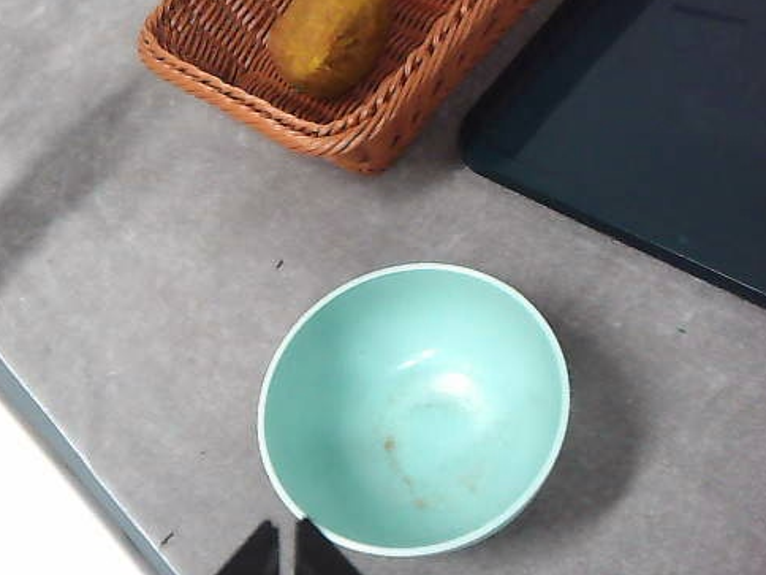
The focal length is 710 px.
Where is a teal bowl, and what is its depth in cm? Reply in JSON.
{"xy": [413, 409], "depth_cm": 32.8}
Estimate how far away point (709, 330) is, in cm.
29.2
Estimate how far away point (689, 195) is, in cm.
31.4
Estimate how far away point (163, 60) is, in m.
0.406
